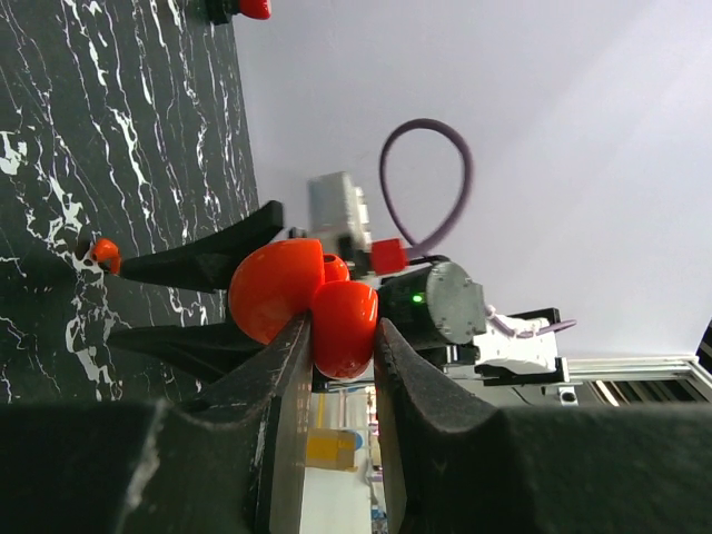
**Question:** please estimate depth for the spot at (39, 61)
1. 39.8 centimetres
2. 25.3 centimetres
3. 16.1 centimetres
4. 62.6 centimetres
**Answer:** 2.

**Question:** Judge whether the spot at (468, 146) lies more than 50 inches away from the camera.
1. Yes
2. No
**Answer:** 2.

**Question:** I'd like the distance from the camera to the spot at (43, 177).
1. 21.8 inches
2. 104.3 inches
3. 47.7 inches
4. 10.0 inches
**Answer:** 4.

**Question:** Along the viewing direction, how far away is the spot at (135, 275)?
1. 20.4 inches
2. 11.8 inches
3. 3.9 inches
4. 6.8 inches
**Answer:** 2.

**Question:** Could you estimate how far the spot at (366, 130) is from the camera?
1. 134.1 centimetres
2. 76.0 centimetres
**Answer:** 2.

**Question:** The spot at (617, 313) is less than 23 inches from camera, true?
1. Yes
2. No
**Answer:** 2.

